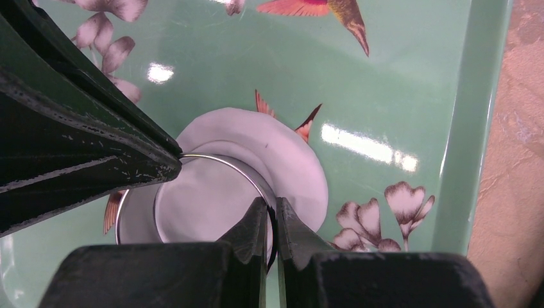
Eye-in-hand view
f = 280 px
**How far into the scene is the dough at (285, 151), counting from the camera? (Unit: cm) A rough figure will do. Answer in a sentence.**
The depth of the dough at (285, 151) is 16 cm.

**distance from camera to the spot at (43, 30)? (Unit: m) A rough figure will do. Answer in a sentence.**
In this image, the depth of the spot at (43, 30) is roughly 0.08 m.

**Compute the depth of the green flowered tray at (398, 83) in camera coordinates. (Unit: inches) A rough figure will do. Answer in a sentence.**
Seen from the camera, the green flowered tray at (398, 83) lies at a depth of 6 in.

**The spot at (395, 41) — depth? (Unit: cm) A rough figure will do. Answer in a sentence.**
The spot at (395, 41) lies at roughly 16 cm from the camera.

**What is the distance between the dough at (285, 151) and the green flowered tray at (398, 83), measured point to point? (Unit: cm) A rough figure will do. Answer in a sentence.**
The Euclidean distance from the dough at (285, 151) to the green flowered tray at (398, 83) measures 7 cm.

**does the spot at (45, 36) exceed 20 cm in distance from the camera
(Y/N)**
N.

